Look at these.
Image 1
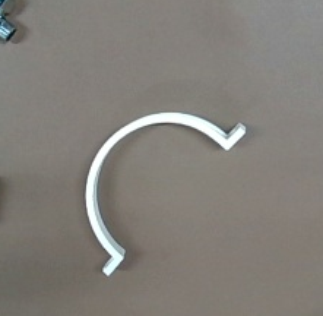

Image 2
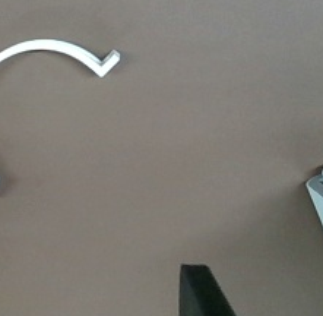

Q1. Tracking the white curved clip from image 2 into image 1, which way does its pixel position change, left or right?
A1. Right

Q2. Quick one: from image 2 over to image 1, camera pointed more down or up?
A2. Up

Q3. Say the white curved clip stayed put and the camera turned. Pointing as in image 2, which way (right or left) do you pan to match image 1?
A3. Left

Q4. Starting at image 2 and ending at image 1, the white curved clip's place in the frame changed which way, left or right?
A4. Right

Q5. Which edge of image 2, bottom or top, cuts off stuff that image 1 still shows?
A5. Top

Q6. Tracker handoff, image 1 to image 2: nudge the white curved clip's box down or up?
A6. Up

